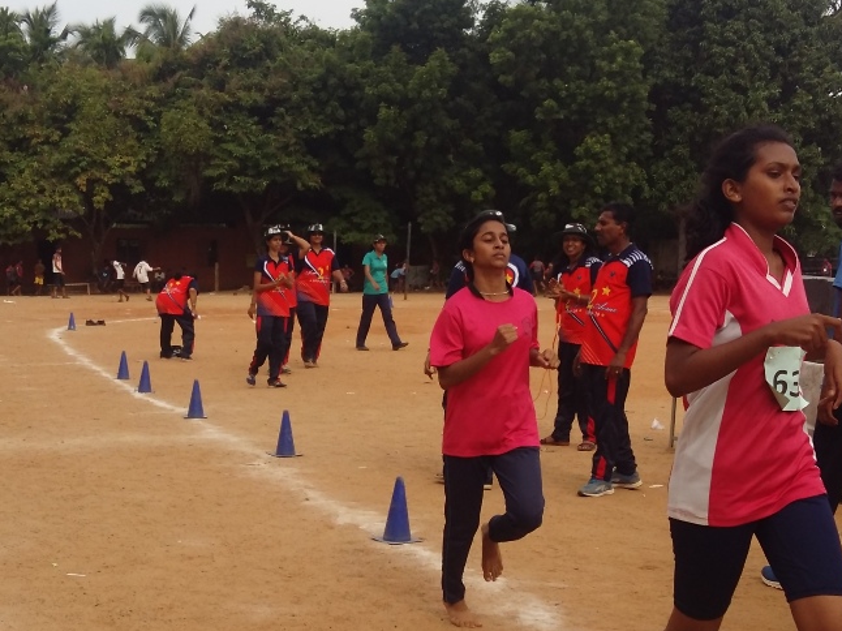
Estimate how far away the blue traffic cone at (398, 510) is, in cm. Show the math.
Endpoints: (401, 477), (381, 541)
Physical size ≈ 38.8 cm
Size in the image = sqrt((401 - 381)^2 + (541 - 477)^2) = 67 px
Focal length ≈ 1370 px
Depth = focal length * physical size / size in the image = 1370 * 38.8 / 67 = 793.4 cm
